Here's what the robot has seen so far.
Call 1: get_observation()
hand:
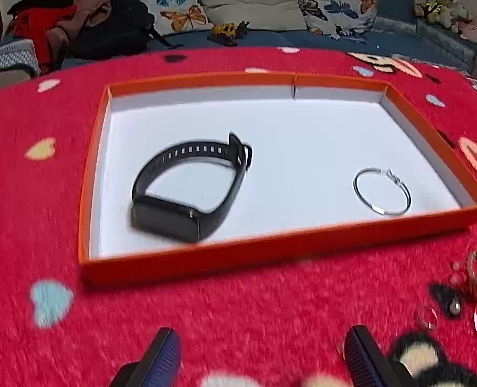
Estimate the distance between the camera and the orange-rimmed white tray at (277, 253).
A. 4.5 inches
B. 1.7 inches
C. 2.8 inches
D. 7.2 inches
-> D.
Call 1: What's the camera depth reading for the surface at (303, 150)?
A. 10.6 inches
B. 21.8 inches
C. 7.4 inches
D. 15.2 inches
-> A.
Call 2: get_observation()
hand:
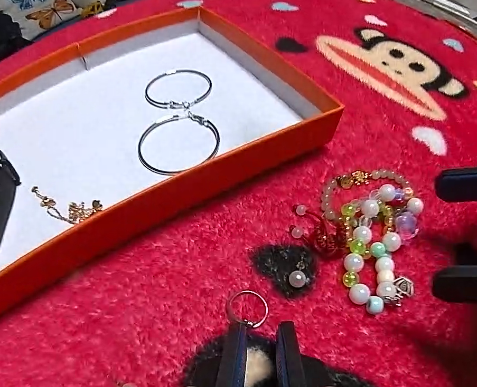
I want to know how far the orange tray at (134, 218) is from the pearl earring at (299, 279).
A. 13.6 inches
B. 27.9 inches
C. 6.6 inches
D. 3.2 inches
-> D.
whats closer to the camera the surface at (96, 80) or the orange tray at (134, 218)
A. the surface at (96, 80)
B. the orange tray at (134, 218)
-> B.
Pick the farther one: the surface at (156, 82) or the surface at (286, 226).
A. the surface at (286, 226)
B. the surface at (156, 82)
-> B.
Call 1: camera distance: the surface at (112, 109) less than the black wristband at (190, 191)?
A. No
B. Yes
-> A.
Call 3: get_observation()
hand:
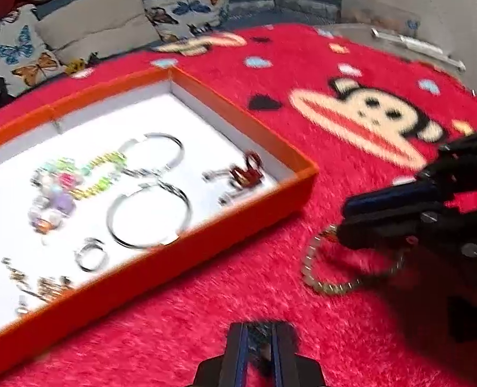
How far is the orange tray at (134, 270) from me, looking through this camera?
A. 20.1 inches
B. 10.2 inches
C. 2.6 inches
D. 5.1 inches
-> D.
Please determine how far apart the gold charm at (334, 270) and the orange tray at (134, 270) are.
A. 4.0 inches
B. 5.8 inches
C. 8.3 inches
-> A.
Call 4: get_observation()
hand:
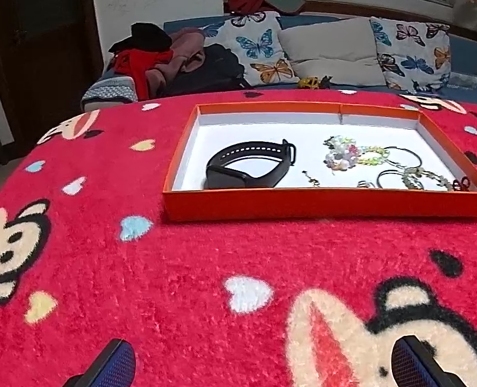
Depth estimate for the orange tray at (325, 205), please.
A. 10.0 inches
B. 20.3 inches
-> A.
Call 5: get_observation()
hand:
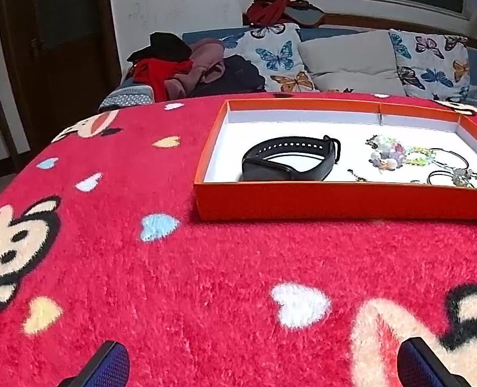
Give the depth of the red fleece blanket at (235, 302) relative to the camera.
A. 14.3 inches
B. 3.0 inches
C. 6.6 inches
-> C.
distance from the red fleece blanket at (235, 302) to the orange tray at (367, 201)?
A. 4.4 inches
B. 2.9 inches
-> A.
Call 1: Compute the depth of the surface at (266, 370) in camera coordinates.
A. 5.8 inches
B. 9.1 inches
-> A.
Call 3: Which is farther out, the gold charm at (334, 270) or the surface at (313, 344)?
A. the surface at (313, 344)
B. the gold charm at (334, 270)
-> B.
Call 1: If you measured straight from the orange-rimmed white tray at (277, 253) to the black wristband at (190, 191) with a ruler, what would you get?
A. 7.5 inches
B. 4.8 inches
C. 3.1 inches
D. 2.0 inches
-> C.
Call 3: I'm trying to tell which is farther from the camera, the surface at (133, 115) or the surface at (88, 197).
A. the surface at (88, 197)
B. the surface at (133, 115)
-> B.
